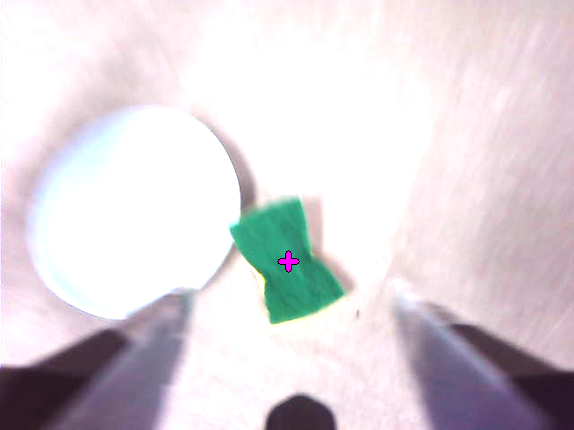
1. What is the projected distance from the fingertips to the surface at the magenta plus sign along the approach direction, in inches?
Roughly 7.0 in.
